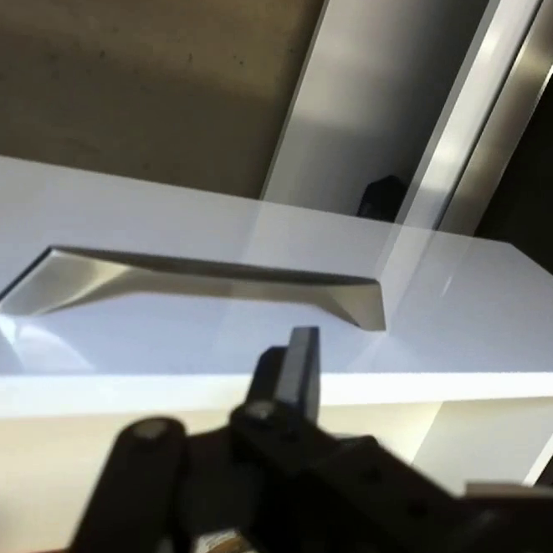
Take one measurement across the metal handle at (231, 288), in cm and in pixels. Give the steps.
Real span: about 15.8 cm
Endpoints: (14, 280), (380, 295)
Span in pixels = sqrt((380 - 14)^2 + (295 - 280)^2) = 366 px
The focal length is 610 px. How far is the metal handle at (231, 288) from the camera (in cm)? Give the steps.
Distance = focal length * real span / span in pixels = 610 * 15.8 / 366 = 26.3 cm
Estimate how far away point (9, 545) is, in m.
0.42
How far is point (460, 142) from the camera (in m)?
0.69
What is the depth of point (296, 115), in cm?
103.1
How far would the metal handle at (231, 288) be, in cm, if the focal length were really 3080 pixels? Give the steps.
Distance = focal length * real span / span in pixels = 3080 * 15.8 / 366 = 133.0 cm
